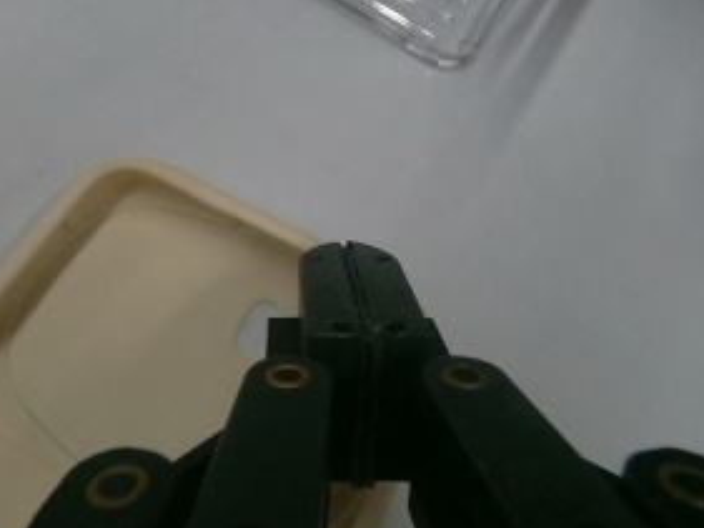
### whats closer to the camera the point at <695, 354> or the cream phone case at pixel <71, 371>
Of the point at <695, 354> and the cream phone case at pixel <71, 371>, the one in front from the camera's view is the cream phone case at pixel <71, 371>.

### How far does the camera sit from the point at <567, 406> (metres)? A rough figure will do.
The estimated depth of the point at <567, 406> from the camera is 0.12 m.

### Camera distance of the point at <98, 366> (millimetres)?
The point at <98, 366> has a depth from the camera of 92 mm.

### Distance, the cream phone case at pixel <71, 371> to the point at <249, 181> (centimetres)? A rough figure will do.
The straight-line distance between the cream phone case at pixel <71, 371> and the point at <249, 181> is 6 cm.

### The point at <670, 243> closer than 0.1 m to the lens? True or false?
false

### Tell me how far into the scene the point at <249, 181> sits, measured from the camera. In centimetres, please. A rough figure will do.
From the viewpoint of this photo, the point at <249, 181> is 12 cm away.

